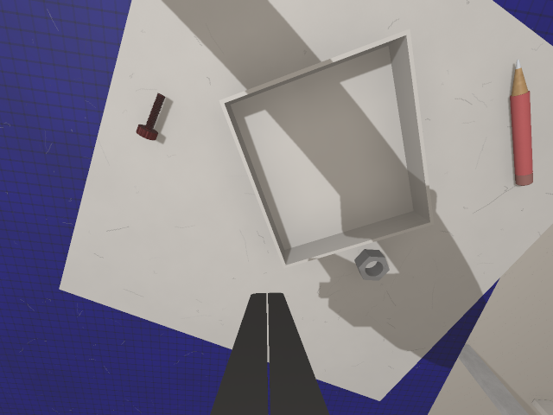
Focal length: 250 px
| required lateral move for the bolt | left |
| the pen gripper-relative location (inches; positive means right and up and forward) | [+8, +3, +4] |
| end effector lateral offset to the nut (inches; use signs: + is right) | +4 |
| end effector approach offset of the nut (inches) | 4 |
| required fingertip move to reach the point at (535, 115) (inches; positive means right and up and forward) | [+9, +3, +4] |
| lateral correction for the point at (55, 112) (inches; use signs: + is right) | -6 |
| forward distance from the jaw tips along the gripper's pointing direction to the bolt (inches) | 4 |
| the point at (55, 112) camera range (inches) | 8 |
